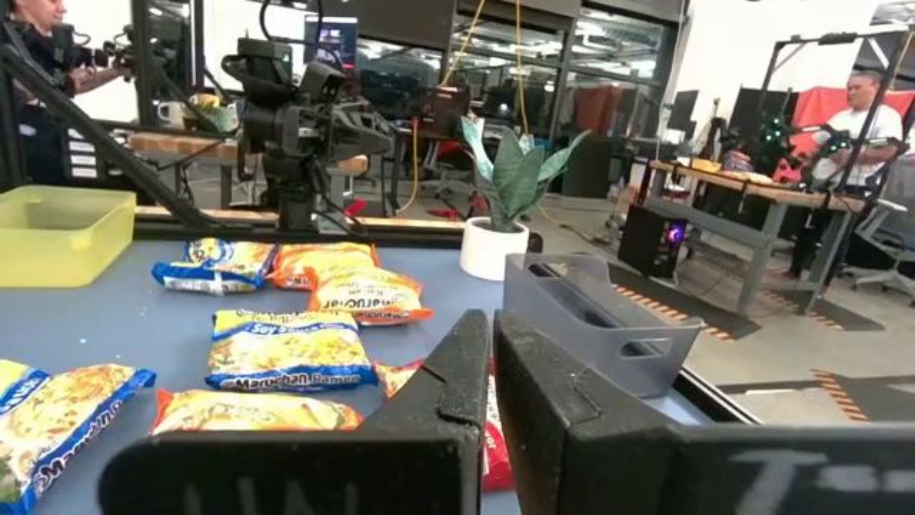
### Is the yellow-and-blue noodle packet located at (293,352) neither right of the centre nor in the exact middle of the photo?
yes

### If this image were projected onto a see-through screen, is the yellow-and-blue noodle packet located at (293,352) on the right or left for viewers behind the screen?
right

